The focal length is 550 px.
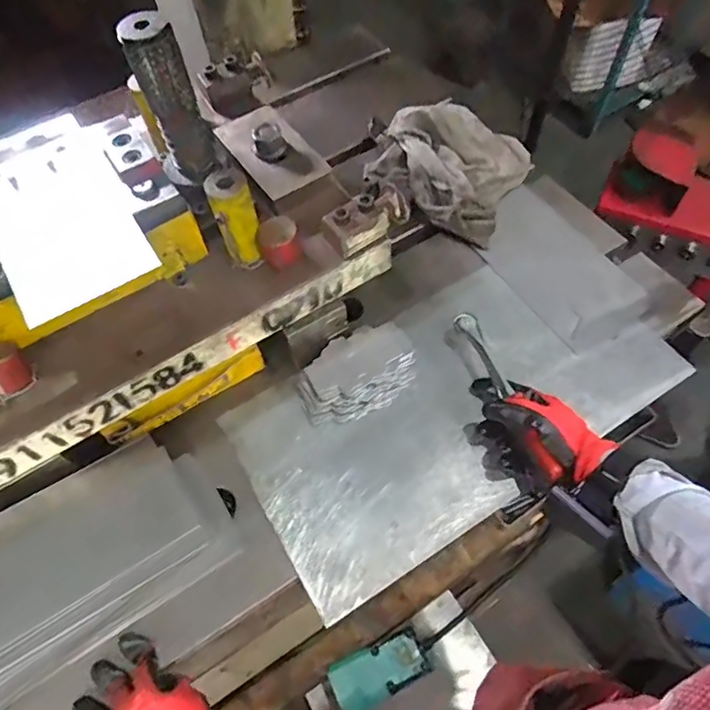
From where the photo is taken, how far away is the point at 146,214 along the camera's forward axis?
0.530 metres

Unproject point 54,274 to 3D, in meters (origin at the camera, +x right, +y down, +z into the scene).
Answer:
(-0.269, -0.072, 0.493)

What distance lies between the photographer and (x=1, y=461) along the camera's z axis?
1.694 ft

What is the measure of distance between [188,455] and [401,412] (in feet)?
0.809

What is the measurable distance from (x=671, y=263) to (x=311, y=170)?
92.7 centimetres

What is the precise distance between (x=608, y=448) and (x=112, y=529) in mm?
509

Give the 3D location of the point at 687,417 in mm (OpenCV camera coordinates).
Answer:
(962, 181, 1592)

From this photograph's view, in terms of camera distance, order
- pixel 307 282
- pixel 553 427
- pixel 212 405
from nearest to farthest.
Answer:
1. pixel 553 427
2. pixel 307 282
3. pixel 212 405

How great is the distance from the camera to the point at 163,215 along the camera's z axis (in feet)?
1.758

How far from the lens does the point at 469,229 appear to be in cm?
75.6

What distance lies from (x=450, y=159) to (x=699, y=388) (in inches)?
45.60

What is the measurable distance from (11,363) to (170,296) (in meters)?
0.158

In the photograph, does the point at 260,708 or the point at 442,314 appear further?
the point at 260,708

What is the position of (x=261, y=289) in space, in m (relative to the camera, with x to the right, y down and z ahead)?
(-0.097, -0.069, 0.576)

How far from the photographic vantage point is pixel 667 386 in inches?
24.52

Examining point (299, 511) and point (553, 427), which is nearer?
point (553, 427)

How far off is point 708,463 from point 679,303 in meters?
1.200

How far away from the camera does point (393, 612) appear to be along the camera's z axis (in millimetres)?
1231

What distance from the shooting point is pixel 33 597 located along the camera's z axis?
0.545 m

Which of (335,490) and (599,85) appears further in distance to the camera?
(599,85)

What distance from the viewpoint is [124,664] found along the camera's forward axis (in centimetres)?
51.7

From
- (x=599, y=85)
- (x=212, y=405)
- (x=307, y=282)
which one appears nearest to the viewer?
(x=307, y=282)

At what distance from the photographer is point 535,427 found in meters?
0.538
